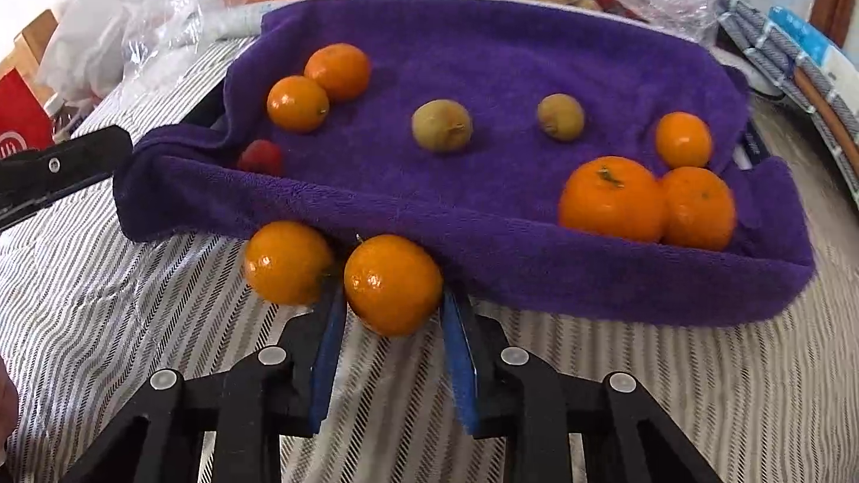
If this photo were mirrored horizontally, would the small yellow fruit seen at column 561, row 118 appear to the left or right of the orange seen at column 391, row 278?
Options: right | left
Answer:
left
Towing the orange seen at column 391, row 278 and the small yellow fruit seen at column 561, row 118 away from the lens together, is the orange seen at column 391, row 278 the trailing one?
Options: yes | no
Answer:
yes
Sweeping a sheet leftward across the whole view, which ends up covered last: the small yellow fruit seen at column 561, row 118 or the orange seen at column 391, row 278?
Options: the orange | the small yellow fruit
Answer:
the orange
